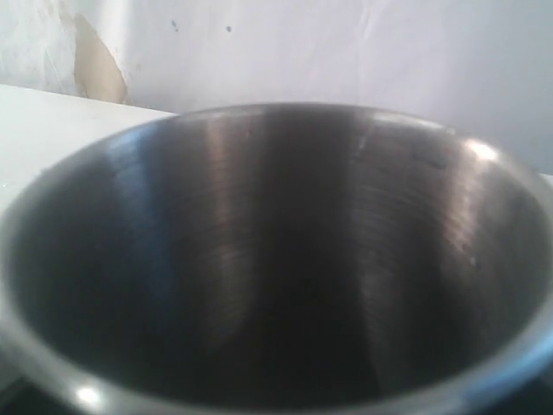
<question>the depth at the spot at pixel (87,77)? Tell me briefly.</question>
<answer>The range from the camera to the spot at pixel (87,77) is 66.3 cm.</answer>
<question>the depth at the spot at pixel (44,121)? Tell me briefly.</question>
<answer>The range from the camera to the spot at pixel (44,121) is 55.2 cm.</answer>
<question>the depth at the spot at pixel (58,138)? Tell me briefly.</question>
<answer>The range from the camera to the spot at pixel (58,138) is 48.6 cm.</answer>
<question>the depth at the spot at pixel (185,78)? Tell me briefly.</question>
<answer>The range from the camera to the spot at pixel (185,78) is 56.0 cm.</answer>
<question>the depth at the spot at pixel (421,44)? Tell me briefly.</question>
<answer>The range from the camera to the spot at pixel (421,44) is 39.4 cm.</answer>
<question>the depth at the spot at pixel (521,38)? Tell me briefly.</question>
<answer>The range from the camera to the spot at pixel (521,38) is 35.2 cm.</answer>
